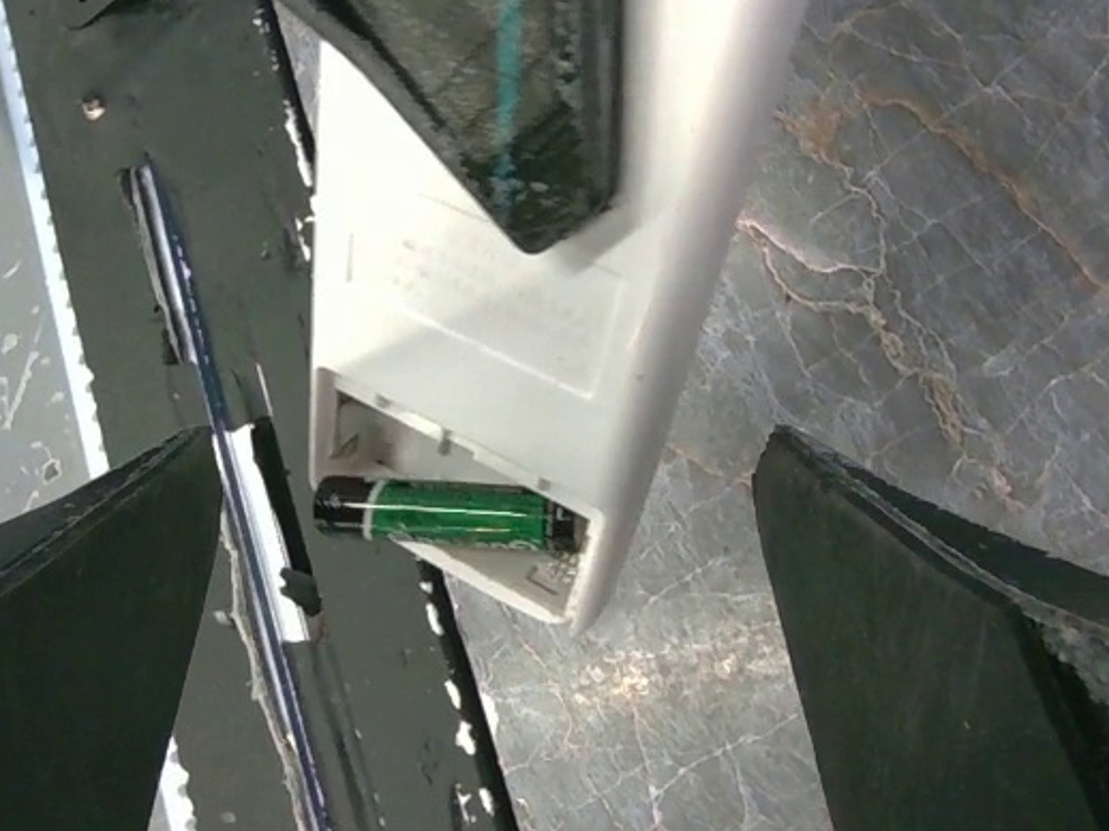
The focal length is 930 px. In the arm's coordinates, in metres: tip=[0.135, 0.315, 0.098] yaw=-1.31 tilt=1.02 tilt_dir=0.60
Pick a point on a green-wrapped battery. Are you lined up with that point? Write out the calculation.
Green-wrapped battery: pixel (377, 508)
Spot straight below the gripper: (486, 443)
Gap right in the picture ≈ -0.012 m
Gap up in the picture ≈ -0.010 m
Picture right, in the arm's axes = (cos(yaw), sin(yaw)) = (cos(-1.31), sin(-1.31)) = (0.258, -0.966)
Picture up, in the arm's axes = (-sin(yaw), cos(yaw)) = (0.966, 0.258)
Move = gap right * picture right + gap up * picture up = -0.012 * (0.258, -0.966) + (-0.010) * (0.966, 0.258) = (-0.013, 0.009) m
Goal = tip + move = (0.135, 0.315) + (-0.013, 0.009) = (0.122, 0.324) m
Distance to move = sqrt((-0.013)^2 + 0.009^2) = 0.016 m
Lined up (within 0.02 m)? 0.016 < 0.02, so yes
